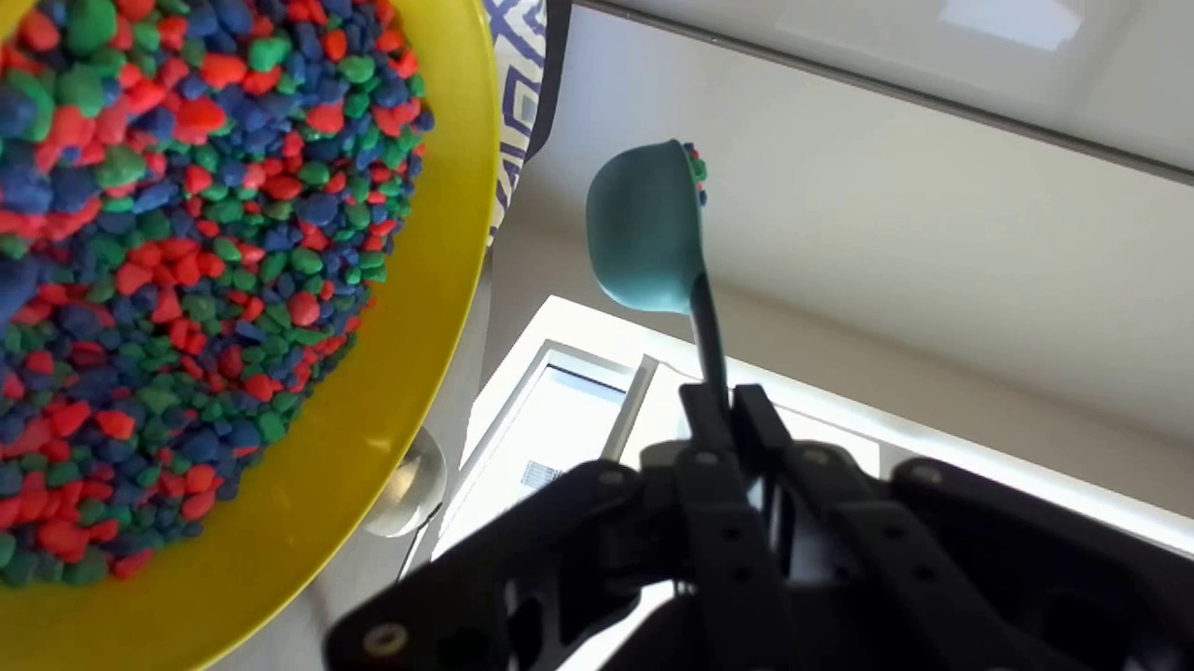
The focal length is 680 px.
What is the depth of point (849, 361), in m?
1.688
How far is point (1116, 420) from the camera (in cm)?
165.5
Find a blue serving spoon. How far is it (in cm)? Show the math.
Pixel: (644, 228)
Opposite edges: (597, 280), (705, 269)
Size in pixels = sqrt((705 - 597)^2 + (280 - 269)^2) = 109 px
Real size ≈ 3.2 cm
Distance = focal length * real size / size in pixels = 680 * 3.2 / 109 = 20.0 cm
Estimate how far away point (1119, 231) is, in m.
1.400
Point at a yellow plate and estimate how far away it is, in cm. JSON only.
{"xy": [456, 269], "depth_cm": 24.8}
